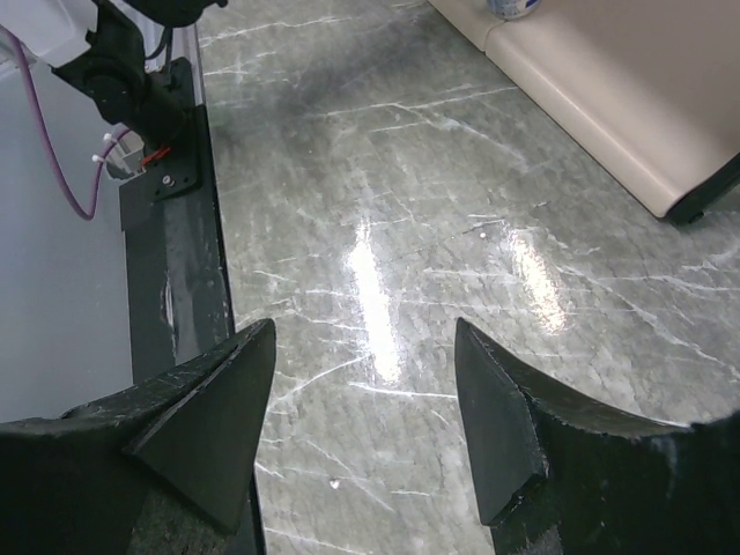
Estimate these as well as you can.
The spot at [152, 279] — depth, in cm? Answer in JSON.

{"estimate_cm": 49.5}

Is the camera more than 30 cm away from the spot at [139, 142]? Answer in JSON.

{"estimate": true}

How far away from the viewer does the spot at [585, 174] sit, in cm? Answer in JSON.

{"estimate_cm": 38.5}

I need the actual distance from the spot at [461, 509] to the spot at [642, 197], not the on-screen one. Give it in cm. Answer in JSON.

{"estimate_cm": 27.7}

How far does the camera sit from the spot at [642, 197], in cm? Answer in JSON.

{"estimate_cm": 35.2}

